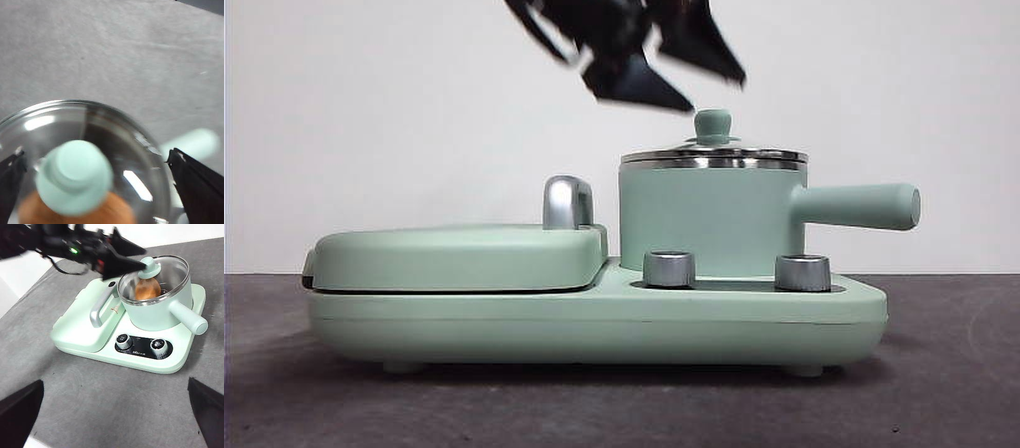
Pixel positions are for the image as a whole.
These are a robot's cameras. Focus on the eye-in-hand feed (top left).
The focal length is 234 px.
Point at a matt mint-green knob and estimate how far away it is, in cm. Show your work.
Location: (75, 177)
Edges: (43, 202), (104, 156)
Size in pixels = sqrt((104 - 43)**2 + (202 - 156)**2) = 76 px
True size ~ 4.7 cm
Depth = focal length * true size / size in pixels = 234 * 4.7 / 76 = 14.5 cm
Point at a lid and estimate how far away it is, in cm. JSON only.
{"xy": [65, 157], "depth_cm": 13.9}
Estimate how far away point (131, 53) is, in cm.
50.9
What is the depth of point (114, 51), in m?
0.50
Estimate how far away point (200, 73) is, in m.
0.50
